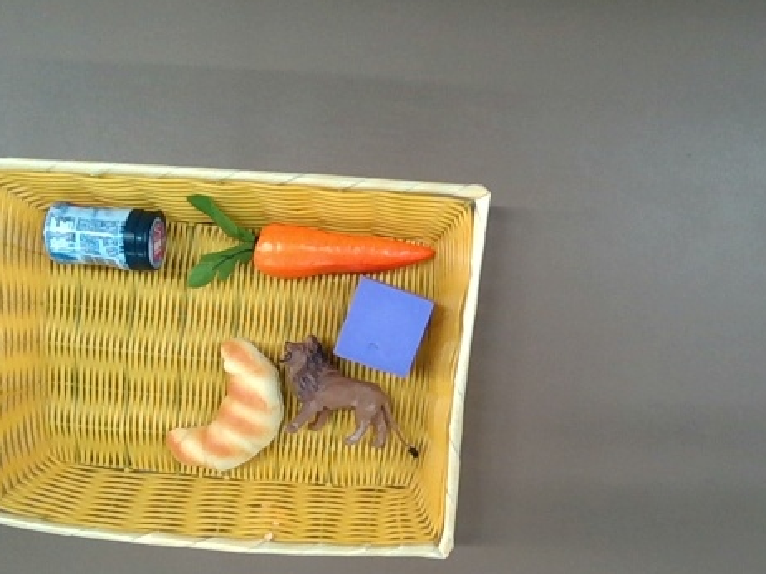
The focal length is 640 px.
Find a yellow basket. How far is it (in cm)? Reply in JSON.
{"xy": [90, 359], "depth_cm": 54.8}
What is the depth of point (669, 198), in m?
0.535
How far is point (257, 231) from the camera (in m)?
0.532
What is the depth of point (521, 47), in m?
0.517
